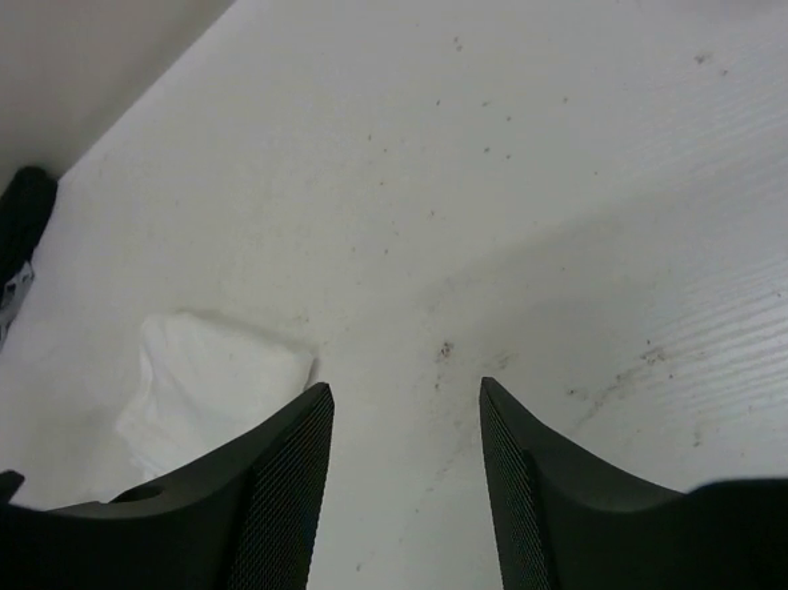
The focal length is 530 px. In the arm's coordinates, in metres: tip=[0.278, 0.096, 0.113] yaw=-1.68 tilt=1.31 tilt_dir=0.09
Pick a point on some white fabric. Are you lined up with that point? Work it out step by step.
White fabric: pixel (216, 378)
Spot straight below the gripper: (547, 434)
Gap right in the image ≈ -0.202 m
Gap up in the image ≈ 0.052 m
Image right, in the arm's axes = (cos(yaw), sin(yaw)) = (cos(-1.68), sin(-1.68)) = (-0.109, -0.994)
Image up, in the arm's axes = (-sin(yaw), cos(yaw)) = (0.994, -0.109)
Move = gap right · image right + gap up · image up = -0.202 · (-0.109, -0.994) + 0.052 · (0.994, -0.109) = (0.074, 0.195) m
Goal = tip + move = (0.278, 0.096) + (0.074, 0.195) = (0.352, 0.291) m
Length of the move = √(0.074² + 0.195²) = 0.209 m
Lined up (within 0.02 m)? 0.209 ≥ 0.02, so no
